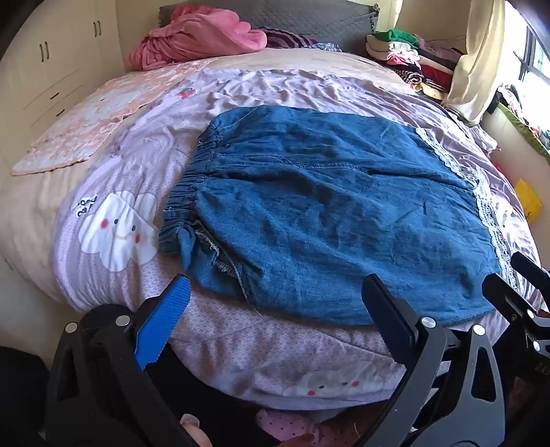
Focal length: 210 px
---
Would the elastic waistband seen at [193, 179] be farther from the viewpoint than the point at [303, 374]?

Yes

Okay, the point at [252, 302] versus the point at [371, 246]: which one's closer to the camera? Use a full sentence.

Out of the point at [252, 302] and the point at [371, 246], closest to the camera is the point at [252, 302].

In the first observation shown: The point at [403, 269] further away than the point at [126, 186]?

No

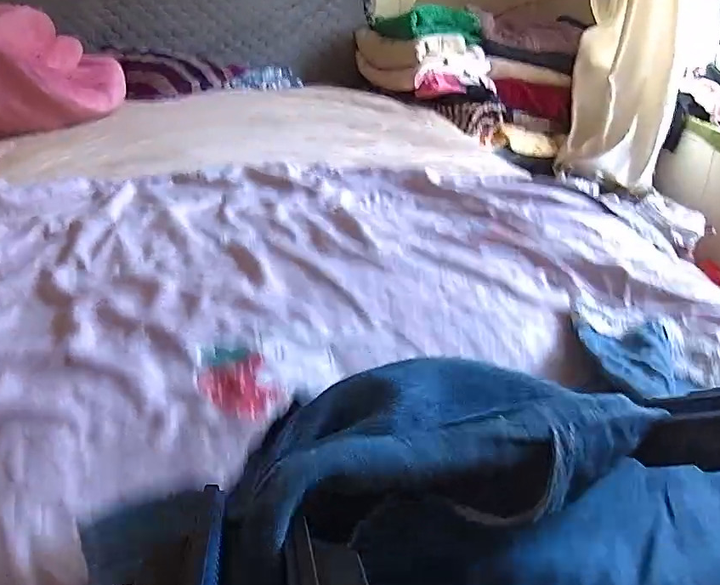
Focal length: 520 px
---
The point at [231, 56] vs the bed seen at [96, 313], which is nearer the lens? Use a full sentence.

Of the point at [231, 56] and the bed seen at [96, 313], the camera is closer to the bed seen at [96, 313].

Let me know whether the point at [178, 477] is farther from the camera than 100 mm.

Yes

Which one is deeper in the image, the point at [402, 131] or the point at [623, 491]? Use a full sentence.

Of the point at [623, 491] and the point at [402, 131], the more remote from the camera is the point at [402, 131].

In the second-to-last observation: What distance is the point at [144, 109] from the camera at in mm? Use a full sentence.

The distance between the camera and the point at [144, 109] comes out to 407 mm.

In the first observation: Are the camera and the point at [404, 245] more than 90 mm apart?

Yes

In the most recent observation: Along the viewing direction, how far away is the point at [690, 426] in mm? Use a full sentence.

Seen from the camera, the point at [690, 426] lies at a depth of 144 mm.

